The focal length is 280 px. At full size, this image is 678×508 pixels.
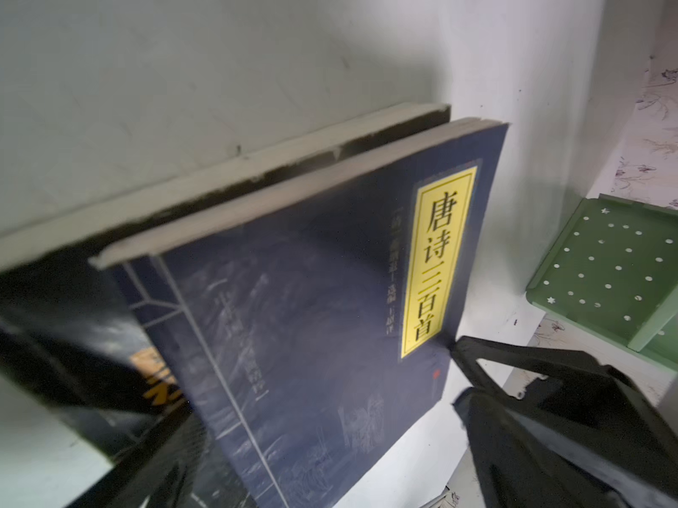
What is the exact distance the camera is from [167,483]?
0.263 feet

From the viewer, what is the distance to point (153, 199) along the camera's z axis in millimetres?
72

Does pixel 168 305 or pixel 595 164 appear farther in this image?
pixel 595 164

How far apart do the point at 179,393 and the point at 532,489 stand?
9.9cm

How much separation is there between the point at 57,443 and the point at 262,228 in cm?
9.0

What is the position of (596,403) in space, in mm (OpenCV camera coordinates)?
(153, 83, 171)

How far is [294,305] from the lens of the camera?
0.087m

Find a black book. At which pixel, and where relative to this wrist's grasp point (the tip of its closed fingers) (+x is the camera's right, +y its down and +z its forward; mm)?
(46, 329), offset (-67, -33, -31)

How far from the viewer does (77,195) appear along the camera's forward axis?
6.8cm

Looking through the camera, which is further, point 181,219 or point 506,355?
point 506,355

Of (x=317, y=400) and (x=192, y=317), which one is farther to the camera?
(x=317, y=400)

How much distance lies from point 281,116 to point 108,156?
47 mm

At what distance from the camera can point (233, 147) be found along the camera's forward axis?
0.085 metres

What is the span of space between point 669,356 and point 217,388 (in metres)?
0.479

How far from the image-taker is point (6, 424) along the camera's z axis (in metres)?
0.076

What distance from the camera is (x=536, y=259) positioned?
15.13 inches

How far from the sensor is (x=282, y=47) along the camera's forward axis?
0.083 meters

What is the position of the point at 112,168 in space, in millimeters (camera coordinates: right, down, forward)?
(-56, -20, 69)
